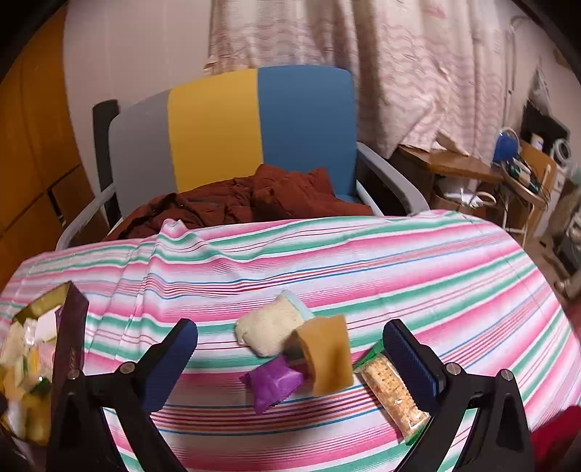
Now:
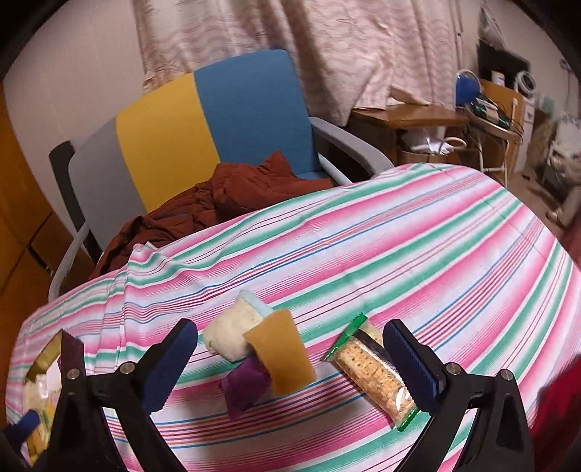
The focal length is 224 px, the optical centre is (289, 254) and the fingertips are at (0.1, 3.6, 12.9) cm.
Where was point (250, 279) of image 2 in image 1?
[289, 281]
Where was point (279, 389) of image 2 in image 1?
[321, 388]
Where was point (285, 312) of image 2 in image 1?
[343, 317]
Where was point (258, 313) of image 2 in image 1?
[300, 315]
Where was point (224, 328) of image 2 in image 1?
[263, 322]
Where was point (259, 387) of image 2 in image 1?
[292, 385]
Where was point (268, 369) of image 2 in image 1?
[317, 367]
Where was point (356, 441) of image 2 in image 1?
[365, 450]
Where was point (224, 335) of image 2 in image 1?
[263, 329]
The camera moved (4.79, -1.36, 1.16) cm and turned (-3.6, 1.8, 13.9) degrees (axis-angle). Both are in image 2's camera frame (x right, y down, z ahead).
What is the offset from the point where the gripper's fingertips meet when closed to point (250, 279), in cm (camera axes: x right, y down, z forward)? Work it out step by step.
Match in image 1: (289, 281)
Lens distortion: small
Corrected for the turn = (289, 281) rotated by (3.6, -1.8, -13.9) degrees = (287, 267)
Parallax in x = 287 - 250 = 37 px
Pixels from centre = 287 - 289 = -2 px
Depth = (focal length * move right - pixels from centre * move ahead) / parallax = (224 * 4.79 - (-2) * 1.16) / 37 = (1072.96 - (-2.32)) / 37 = 1075.28 / 37 = 29.1 cm
Right of the camera: about -5.2 cm
Down from the camera: about 3.2 cm
From the fingertips = (right, down, depth) - fingertips = (-5.2, 3.2, 29.1) - (0.1, 3.6, 12.9) = (-5.3, -0.4, 16.2) cm
Between the fingers? no
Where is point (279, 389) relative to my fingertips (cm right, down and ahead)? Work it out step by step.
Match in image 1: (321, 388)
Lens distortion: too large to triangulate
Depth: about 14.0 cm
Right of the camera: about -0.7 cm
Down from the camera: about 9.7 cm
From the fingertips = (right, down, depth) - fingertips = (-0.7, 9.7, 14.0) - (0.1, 3.6, 12.9) = (-0.8, 6.1, 1.1) cm
Between the fingers? no
